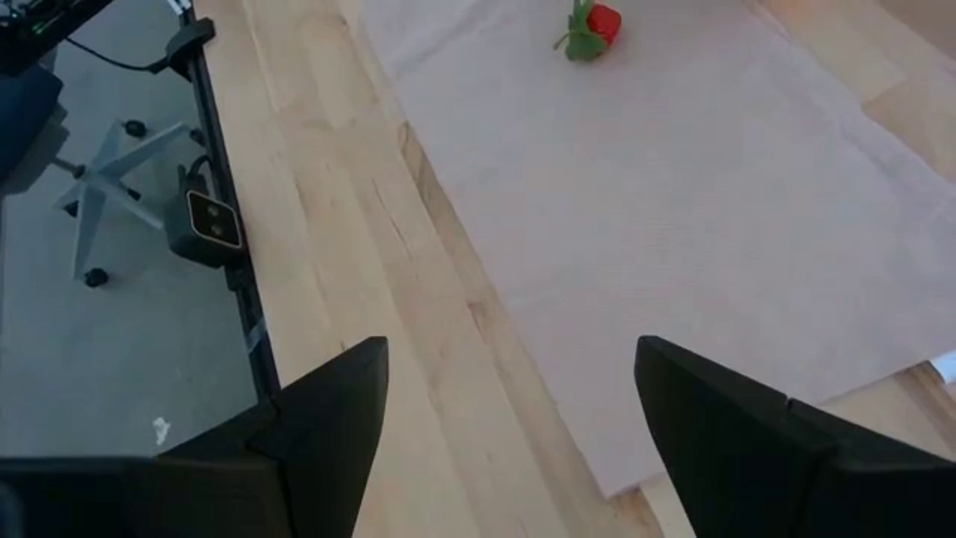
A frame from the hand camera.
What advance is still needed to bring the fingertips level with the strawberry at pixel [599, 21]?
The gripper's remaining advance to be level with the strawberry at pixel [599, 21] is 254 mm.

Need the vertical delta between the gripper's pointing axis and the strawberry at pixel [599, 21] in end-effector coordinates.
Looking through the wrist camera, the vertical separation between the gripper's forward line and the strawberry at pixel [599, 21] is 98 mm up.

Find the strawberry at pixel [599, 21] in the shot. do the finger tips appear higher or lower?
The finger tips are lower in the shot.

